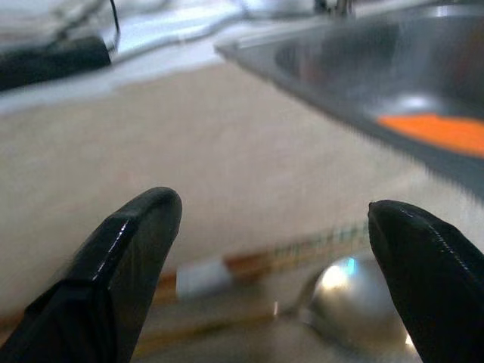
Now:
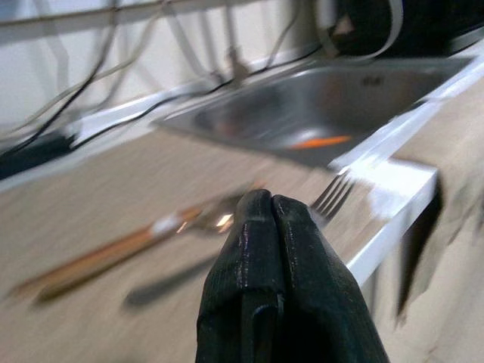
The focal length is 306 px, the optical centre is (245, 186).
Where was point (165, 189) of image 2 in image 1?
[225, 181]
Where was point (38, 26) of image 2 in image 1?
out of view
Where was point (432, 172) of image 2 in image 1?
out of view
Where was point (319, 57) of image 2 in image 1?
out of view
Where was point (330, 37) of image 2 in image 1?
out of view
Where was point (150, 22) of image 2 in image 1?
out of view
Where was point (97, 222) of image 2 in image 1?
hidden
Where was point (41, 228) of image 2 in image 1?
[23, 201]
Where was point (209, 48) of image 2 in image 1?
out of view
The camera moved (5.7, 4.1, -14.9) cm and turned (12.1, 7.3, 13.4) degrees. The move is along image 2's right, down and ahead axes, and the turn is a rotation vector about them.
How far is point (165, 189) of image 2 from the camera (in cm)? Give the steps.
Match in image 1: (225, 181)
Lens distortion: small
Without the rotation = (225, 181) rotated by (-12.1, -7.3, -13.4) degrees = (192, 256)
Disparity in y = 256 - 189 = 67 px
Pixels from centre = 256 - 186 = 70 px
Depth = (focal length * move down - pixels from centre * move ahead) / disparity = (306 * 4.1 - 70 * (-14.9)) / 67 = (1254.6 - (-1043)) / 67 = 2297.6 / 67 = 34.3 cm
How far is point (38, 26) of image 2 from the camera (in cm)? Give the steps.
Match in image 1: out of view, so can't triangulate
Depth ≈ 47.7 cm
